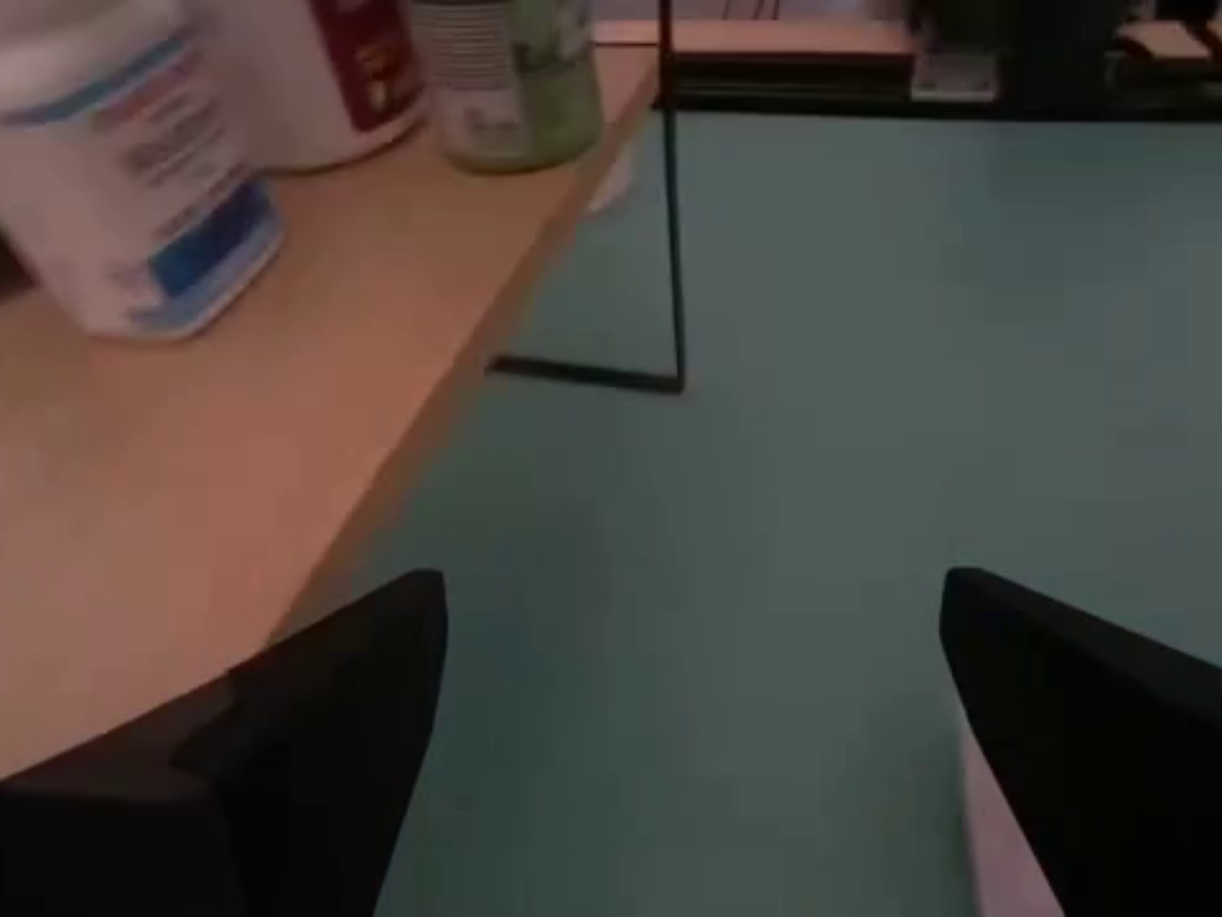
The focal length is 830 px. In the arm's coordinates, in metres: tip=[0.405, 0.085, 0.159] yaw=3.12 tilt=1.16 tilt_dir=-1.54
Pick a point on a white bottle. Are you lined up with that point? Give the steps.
White bottle: at (64, 90)
Where the gripper would land if lowered vertically: below the image
Error right in the image ≈ -0.114 m
Error up in the image ≈ 0.097 m
Image right, in the arm's axes = (cos(yaw), sin(yaw)) = (cos(3.12), sin(3.12)) = (-1.000, 0.022)
Image up, in the arm's axes = (-sin(yaw), cos(yaw)) = (-0.022, -1.000)
Move = error right × image right + error up × image up = -0.114 × (-1.000, 0.022) + 0.097 × (-0.022, -1.000) = (0.112, -0.100) m
New position = tip + move = (0.405, 0.085) + (0.112, -0.100) = (0.517, -0.015) m
Distance to move = √(0.112² + (-0.100)²) = 0.150 m
Lined up (within 0.02 m)? 0.150 ≥ 0.02, so no
